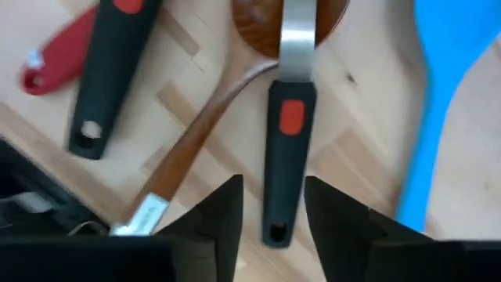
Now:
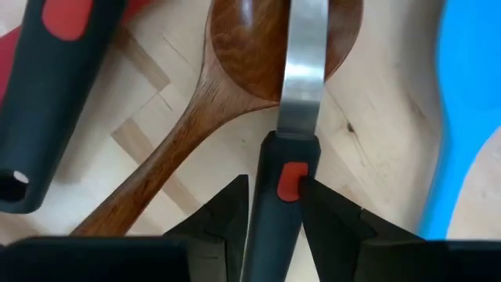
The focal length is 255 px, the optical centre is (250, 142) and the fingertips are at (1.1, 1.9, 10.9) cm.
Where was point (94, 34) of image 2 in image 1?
[148, 7]
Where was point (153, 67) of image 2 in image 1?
[186, 37]
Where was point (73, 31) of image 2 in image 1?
[135, 5]
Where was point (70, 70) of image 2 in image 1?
[131, 37]
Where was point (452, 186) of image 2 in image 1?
[434, 121]
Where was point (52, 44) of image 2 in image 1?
[119, 17]
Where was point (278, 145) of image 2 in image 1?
[280, 89]
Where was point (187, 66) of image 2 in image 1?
[213, 35]
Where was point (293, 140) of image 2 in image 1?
[291, 83]
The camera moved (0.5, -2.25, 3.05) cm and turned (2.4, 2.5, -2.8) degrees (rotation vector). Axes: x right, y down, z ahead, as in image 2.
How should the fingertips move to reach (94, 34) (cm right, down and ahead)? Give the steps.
Match in image 1: (148, 7)
Lens distortion: small
Corrected for the turn = (148, 7) rotated by (-2.4, -2.5, 2.8) degrees = (144, 13)
Disparity in x = 144 - 94 = 50 px
Pixels from centre = 144 - 250 = -106 px
Depth = (focal length * move right - pixels from centre * move ahead) / disparity = (255 * 0.5 - (-106) * 3.05) / 50 = (127.5 - (-323.3)) / 50 = 450.8 / 50 = 9.0 cm
Right of the camera = (x - centre x) * depth / focal length = (94 - 250) * 9.0 / 255 = -5.5 cm
Down from the camera = (y - centre y) * depth / focal length = (34 - 142) * 9.0 / 255 = -3.8 cm
Offset = (right, down, depth) - fingertips = (-5.5, -3.8, 9.0) - (1.1, 1.9, 10.9) = (-6.6, -5.7, -1.9) cm
Is that point where the fingertips would close? no
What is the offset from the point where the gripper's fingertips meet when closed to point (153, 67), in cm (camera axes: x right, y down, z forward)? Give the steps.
Match in image 1: (186, 37)
Lens distortion: small
Corrected for the turn = (186, 37) rotated by (-2.4, -2.5, 2.8) degrees = (180, 45)
Disparity in x = 180 - 153 = 27 px
Pixels from centre = 180 - 250 = -70 px
Depth = (focal length * move right - pixels from centre * move ahead) / disparity = (255 * 0.5 - (-70) * 3.05) / 27 = (127.5 - (-213.5)) / 27 = 341 / 27 = 12.6 cm
Right of the camera = (x - centre x) * depth / focal length = (153 - 250) * 12.6 / 255 = -4.8 cm
Down from the camera = (y - centre y) * depth / focal length = (67 - 142) * 12.6 / 255 = -3.7 cm
Offset = (right, down, depth) - fingertips = (-4.8, -3.7, 12.6) - (1.1, 1.9, 10.9) = (-5.9, -5.6, 1.7) cm
Is that point where the fingertips would close? no
